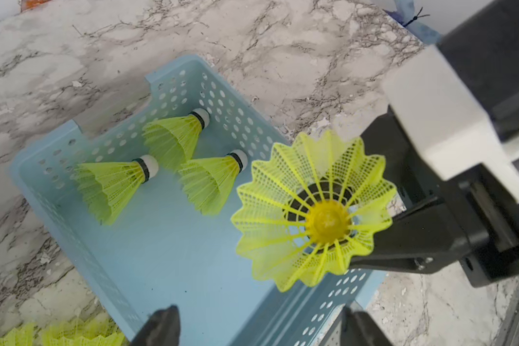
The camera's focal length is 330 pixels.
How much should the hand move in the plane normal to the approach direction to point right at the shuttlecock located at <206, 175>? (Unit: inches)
2.3 inches to the left and 4.5 inches down

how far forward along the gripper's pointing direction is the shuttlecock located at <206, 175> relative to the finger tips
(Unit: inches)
9.8 inches

